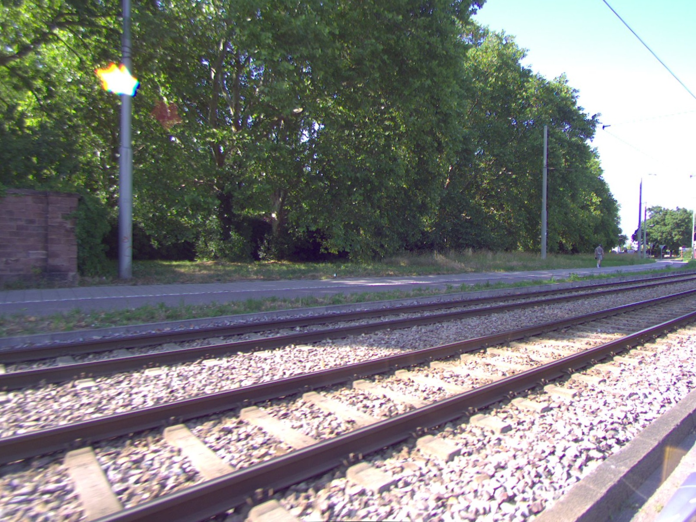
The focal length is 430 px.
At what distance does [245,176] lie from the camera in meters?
16.9

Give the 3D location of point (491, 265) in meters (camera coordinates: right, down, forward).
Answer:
(8.09, 0.22, 24.08)

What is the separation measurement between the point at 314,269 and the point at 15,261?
9.59m

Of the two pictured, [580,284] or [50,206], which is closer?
[50,206]

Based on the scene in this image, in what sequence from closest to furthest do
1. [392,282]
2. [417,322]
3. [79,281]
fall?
[417,322] → [79,281] → [392,282]

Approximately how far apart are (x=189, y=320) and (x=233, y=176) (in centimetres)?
1319

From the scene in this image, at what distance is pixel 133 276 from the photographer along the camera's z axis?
1311 centimetres

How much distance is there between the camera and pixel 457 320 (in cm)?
812

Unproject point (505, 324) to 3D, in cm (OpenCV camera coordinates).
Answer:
(296, 114, 803)

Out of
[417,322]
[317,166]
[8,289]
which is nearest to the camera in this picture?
[417,322]

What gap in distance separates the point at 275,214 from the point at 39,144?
17212mm

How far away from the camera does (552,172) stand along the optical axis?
122ft

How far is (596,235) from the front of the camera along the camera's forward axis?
71.0 meters

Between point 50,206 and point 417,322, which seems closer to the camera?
point 417,322

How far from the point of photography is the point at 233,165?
19381 millimetres

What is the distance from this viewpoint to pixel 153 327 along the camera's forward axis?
7.39 meters

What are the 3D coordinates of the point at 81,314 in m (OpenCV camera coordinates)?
(-4.50, 0.87, 7.47)

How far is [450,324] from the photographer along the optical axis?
7.70m

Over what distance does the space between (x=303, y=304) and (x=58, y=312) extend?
4.43 meters

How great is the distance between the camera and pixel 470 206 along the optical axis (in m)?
36.3

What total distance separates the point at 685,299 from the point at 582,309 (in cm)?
552

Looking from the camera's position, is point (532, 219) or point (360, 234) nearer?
point (360, 234)

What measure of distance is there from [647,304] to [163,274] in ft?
47.0
